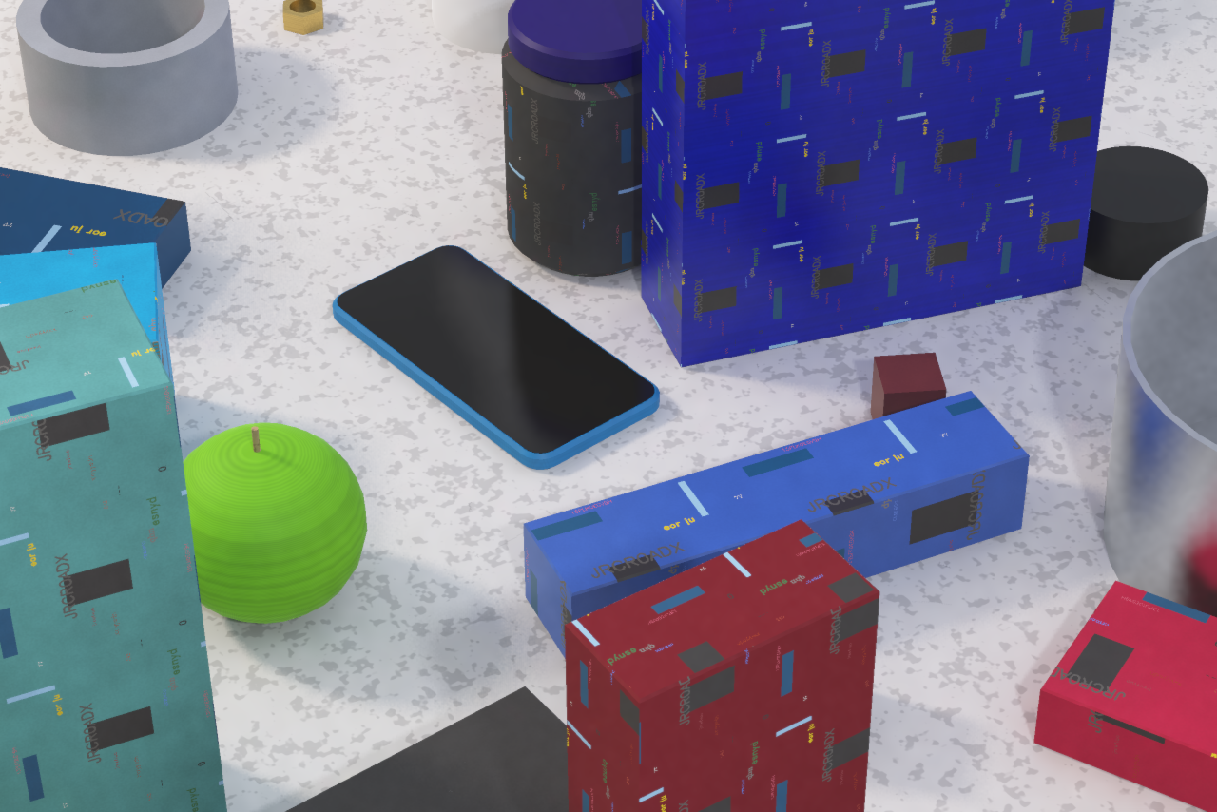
Query: Check if the surface at (214,638) is closer to camera than the nut located at (302,16).
A) Yes
B) No
Result: A
Query: Check if the surface at (952,804) is closer to camera than the jar located at (574,133).
A) No
B) Yes
Result: B
Query: Check if the cap located at (1142,209) is closer to camera than the surface at (1143,449).
A) No
B) Yes
Result: A
